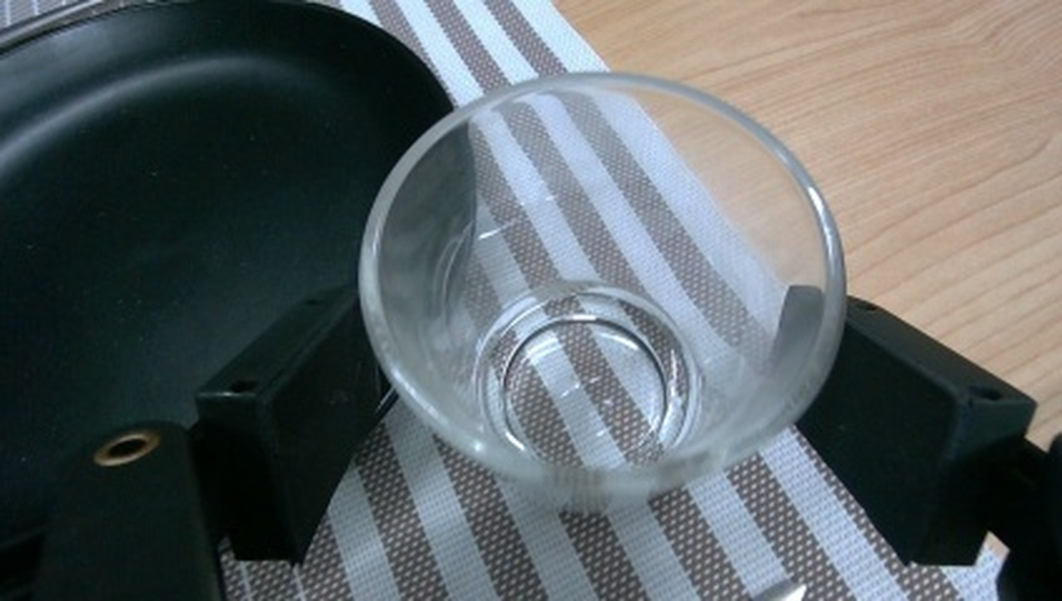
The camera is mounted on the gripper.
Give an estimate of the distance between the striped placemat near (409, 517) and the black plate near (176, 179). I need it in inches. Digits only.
5.8
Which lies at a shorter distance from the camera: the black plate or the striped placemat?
striped placemat
